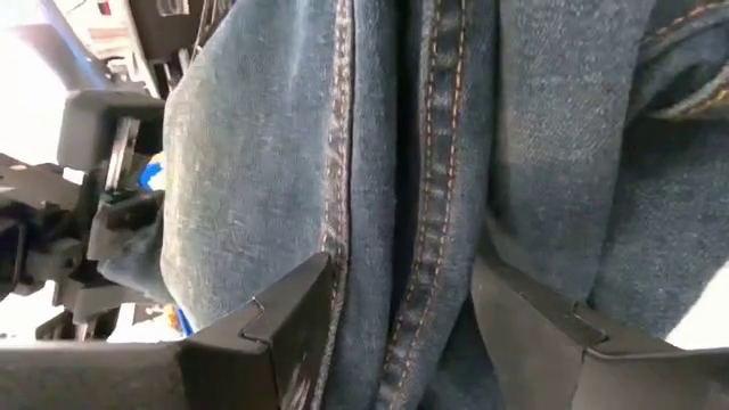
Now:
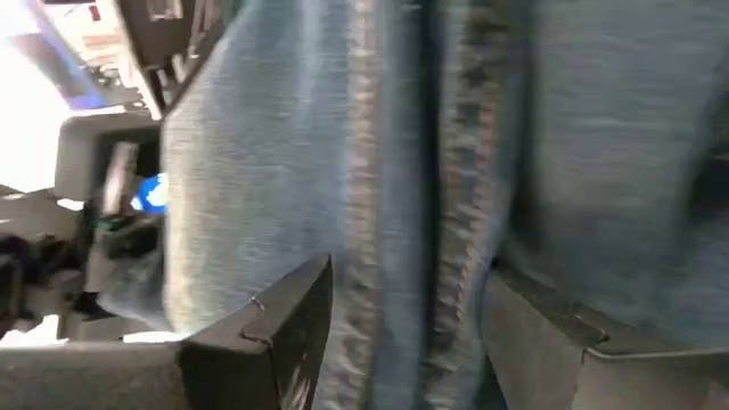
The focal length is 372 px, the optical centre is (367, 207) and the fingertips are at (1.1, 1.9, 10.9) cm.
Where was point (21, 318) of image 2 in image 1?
[21, 282]
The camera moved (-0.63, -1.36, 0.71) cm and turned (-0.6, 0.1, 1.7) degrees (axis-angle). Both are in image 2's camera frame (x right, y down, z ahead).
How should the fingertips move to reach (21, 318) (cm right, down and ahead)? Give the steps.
Same point in image 1: (21, 282)
Lens distortion: small
With the camera's turn undone = (21, 282) rotated by (0.6, -0.1, -1.7) degrees = (23, 288)
Shift in y = 288 - 318 = -30 px
Pixels from centre = 288 - 207 = 81 px
Depth = (focal length * move down - pixels from centre * move ahead) / shift = (372 * (-1.36) - 81 * 0.71) / (-30) = (-505.92 - 57.51) / (-30) = -563.43 / (-30) = 18.8 cm
Right of the camera ~ -17.8 cm
Down from the camera ~ 5.7 cm
Offset = (right, down, depth) - fingertips = (-17.8, 5.7, 18.8) - (1.1, 1.9, 10.9) = (-18.9, 3.8, 7.9) cm
Would the fingertips close on that exact spot? no
